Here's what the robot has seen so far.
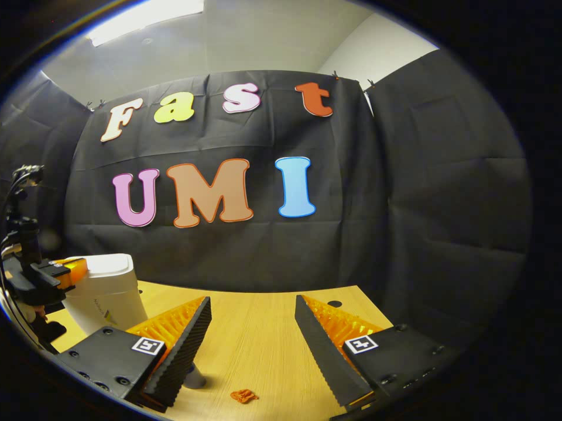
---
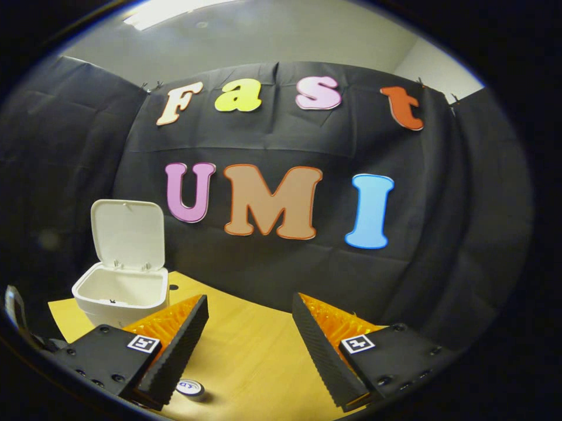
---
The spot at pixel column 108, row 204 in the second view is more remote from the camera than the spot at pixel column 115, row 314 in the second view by 0.103 metres.
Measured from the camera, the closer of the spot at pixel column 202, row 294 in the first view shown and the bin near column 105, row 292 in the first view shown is the bin near column 105, row 292 in the first view shown.
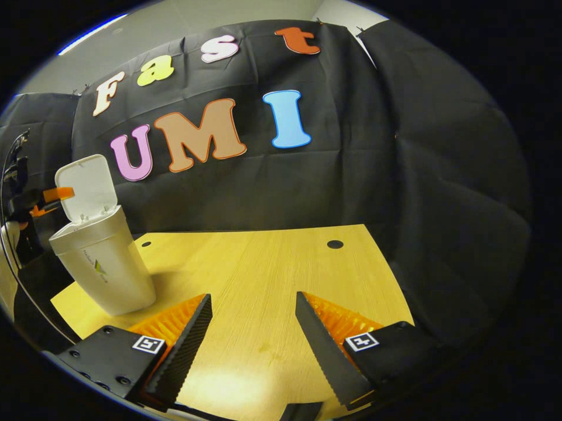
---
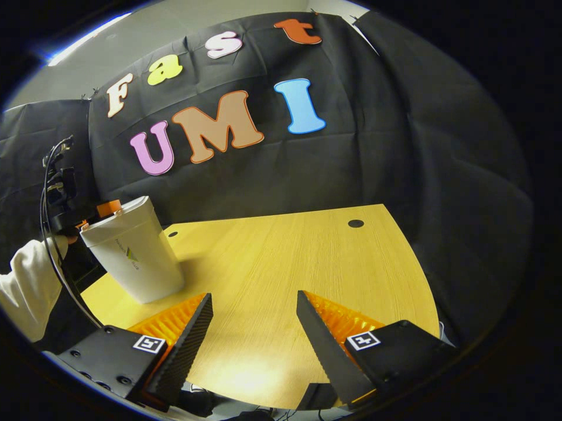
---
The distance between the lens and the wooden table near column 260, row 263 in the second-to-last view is 0.537 metres.
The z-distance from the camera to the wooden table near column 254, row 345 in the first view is 0.372 metres.
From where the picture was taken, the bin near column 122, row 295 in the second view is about 0.307 metres away.
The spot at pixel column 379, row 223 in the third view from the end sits 0.602 metres from the camera.
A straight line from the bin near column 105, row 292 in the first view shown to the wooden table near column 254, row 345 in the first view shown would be 0.385 metres long.
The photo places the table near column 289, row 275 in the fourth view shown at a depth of 0.436 metres.
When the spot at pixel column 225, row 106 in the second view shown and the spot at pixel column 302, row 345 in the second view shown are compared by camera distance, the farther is the spot at pixel column 225, row 106 in the second view shown.
